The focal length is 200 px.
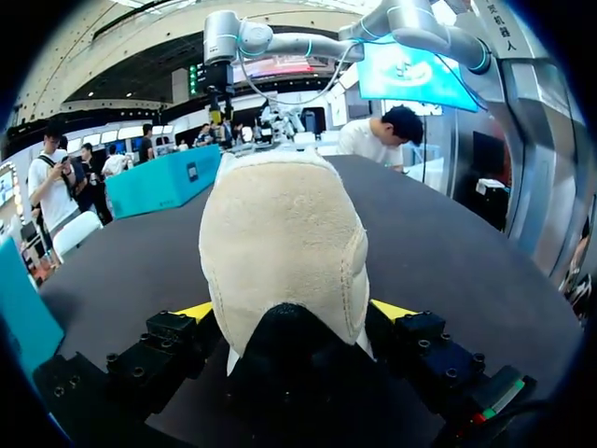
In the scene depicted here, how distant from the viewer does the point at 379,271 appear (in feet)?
0.599

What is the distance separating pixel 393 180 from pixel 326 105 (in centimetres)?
652.0

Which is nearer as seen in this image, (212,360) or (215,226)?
(215,226)

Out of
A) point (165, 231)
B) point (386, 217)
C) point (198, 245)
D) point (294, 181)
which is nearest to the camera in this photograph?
point (294, 181)

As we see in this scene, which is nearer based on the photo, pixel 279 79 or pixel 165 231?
pixel 165 231

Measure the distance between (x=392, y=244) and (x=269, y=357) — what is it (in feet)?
0.687

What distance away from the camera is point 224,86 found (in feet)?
1.376

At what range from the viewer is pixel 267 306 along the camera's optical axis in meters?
0.066

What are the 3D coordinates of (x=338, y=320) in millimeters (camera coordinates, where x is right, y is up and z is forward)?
(15, -34, 66)

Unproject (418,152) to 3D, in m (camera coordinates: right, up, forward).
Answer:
(1.647, 1.028, 2.164)

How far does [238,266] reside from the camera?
0.068 metres

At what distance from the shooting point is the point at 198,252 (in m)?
0.242

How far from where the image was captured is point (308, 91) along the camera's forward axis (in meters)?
5.843

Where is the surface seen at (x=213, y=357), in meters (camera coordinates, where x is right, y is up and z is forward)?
(-0.060, -0.093, 0.111)

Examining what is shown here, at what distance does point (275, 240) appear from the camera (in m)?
0.067

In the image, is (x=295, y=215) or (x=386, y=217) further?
(x=386, y=217)

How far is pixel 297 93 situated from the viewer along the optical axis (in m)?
5.950

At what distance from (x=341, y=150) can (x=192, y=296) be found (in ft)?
3.794

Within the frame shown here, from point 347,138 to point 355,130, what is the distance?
7.5cm

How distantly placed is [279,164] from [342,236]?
0.033 m

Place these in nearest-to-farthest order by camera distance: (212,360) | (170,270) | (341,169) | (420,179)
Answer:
(212,360)
(170,270)
(341,169)
(420,179)

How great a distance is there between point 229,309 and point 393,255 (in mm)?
190

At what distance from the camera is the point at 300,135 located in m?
2.019
